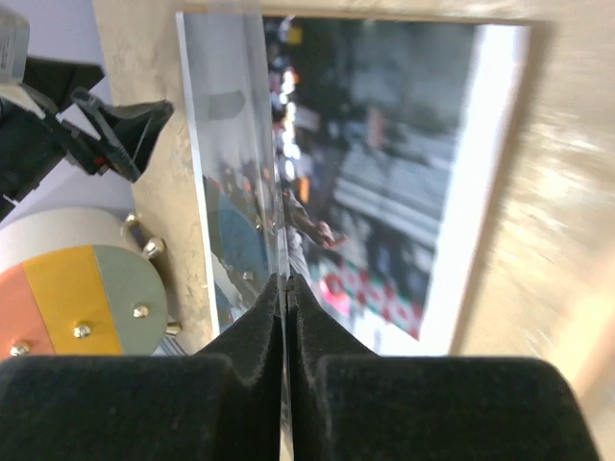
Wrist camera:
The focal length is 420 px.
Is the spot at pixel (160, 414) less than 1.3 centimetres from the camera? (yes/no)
No.

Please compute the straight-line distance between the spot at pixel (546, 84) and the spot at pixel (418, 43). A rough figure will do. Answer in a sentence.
The segment joining the spot at pixel (546, 84) and the spot at pixel (418, 43) has a length of 6 centimetres.

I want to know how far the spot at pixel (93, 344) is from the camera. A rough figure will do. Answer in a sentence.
From the viewpoint of this photo, the spot at pixel (93, 344) is 56 centimetres away.

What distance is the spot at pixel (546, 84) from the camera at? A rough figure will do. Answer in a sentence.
Relative to the camera, the spot at pixel (546, 84) sits at a depth of 16 centimetres.

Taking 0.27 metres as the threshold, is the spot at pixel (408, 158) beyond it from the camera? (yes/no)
No.

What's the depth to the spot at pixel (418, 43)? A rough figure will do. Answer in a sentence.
In camera coordinates, the spot at pixel (418, 43) has a depth of 19 centimetres.

